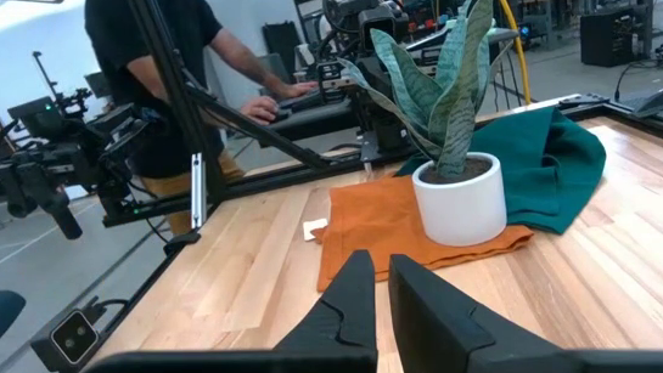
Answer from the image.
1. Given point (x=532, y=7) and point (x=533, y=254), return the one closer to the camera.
point (x=533, y=254)
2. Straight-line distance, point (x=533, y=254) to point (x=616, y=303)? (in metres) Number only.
0.09
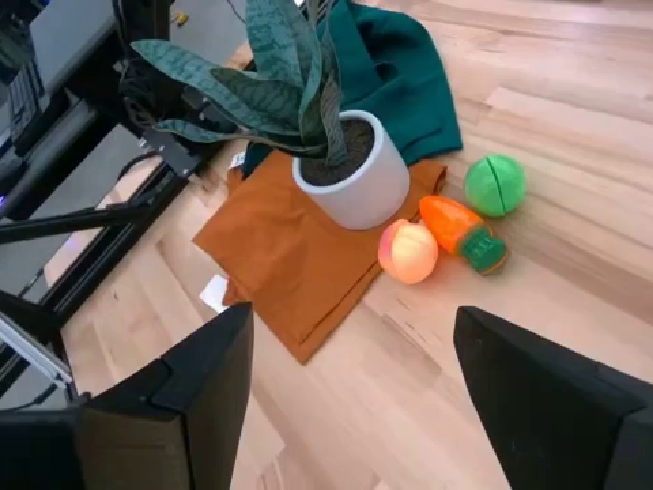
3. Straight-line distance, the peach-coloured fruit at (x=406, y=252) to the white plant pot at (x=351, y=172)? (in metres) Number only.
0.09
